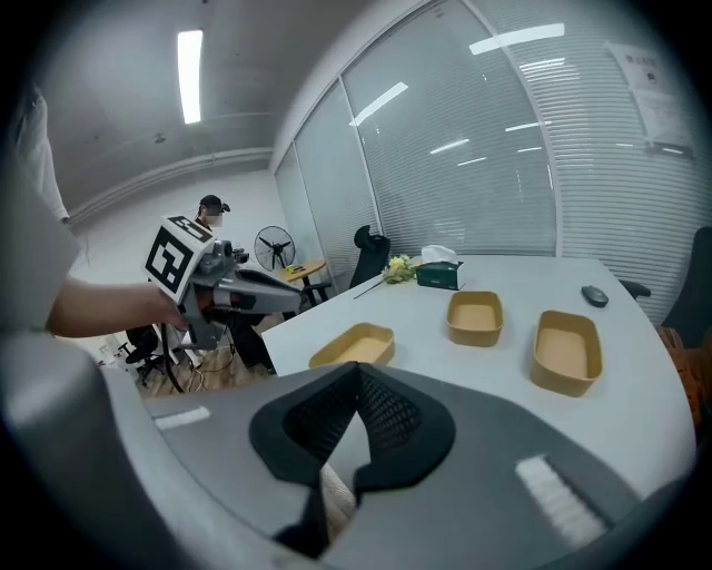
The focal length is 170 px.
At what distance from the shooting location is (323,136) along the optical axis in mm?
1339

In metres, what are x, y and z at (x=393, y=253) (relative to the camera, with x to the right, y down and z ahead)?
(0.273, -0.215, 1.268)

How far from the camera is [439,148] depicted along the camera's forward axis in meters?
0.712

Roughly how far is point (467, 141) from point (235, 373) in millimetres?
2592

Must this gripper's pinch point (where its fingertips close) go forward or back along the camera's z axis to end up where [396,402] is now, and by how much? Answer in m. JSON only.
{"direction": "back", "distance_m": 0.039}

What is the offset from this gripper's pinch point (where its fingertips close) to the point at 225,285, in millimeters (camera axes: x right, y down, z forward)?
(-134, -48, 45)

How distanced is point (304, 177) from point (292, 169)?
0.427m

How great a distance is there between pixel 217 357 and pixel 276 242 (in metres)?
1.974

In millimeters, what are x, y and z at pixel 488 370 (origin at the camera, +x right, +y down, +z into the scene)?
(214, 145, 214)

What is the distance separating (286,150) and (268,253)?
1.637 m

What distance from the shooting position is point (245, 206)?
8.196 ft

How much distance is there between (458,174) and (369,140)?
2.320ft

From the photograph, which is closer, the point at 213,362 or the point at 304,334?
the point at 304,334

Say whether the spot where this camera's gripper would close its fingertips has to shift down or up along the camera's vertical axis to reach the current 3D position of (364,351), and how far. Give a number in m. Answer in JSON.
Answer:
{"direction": "down", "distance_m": 0.100}

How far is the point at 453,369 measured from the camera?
24.5 centimetres

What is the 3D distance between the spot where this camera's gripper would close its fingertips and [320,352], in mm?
241

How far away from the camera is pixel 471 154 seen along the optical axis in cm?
61.3

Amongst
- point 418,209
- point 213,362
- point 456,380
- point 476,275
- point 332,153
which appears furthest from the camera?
point 213,362

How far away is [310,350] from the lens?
39.9 centimetres

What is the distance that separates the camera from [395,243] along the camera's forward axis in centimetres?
121.3

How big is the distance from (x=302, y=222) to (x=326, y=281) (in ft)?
3.096

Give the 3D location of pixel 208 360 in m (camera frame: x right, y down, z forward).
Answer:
(-1.998, 1.059, 1.686)

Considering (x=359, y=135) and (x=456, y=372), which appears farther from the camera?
(x=359, y=135)

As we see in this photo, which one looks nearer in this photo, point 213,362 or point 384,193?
point 384,193

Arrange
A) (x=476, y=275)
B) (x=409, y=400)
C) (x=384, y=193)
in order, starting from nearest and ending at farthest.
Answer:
(x=409, y=400), (x=476, y=275), (x=384, y=193)

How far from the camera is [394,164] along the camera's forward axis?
0.961 m

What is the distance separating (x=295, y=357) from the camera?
1.243 ft
